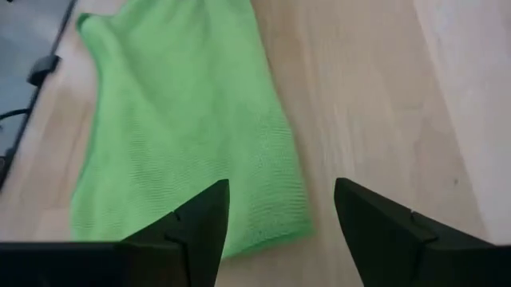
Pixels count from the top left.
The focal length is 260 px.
How far the fingers are from the green towel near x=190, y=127? [cm] Return JSON. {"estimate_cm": 11.1}
